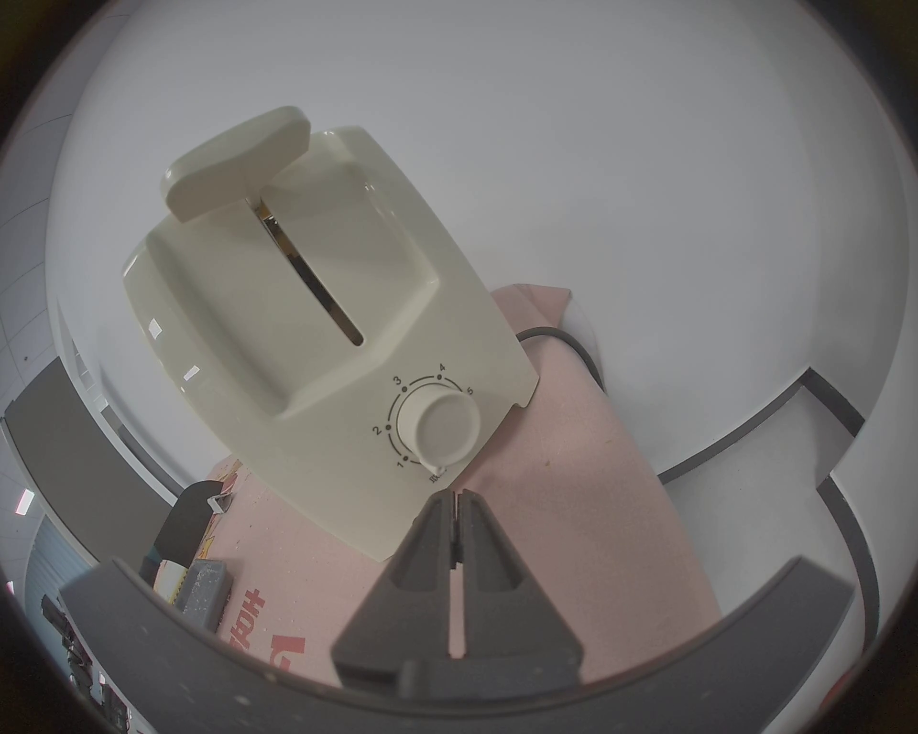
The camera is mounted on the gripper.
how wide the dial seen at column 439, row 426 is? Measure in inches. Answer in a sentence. The dial seen at column 439, row 426 is approximately 1.1 inches in width.
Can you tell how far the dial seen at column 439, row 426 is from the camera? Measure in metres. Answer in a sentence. Seen from the camera, the dial seen at column 439, row 426 lies at a depth of 0.085 metres.
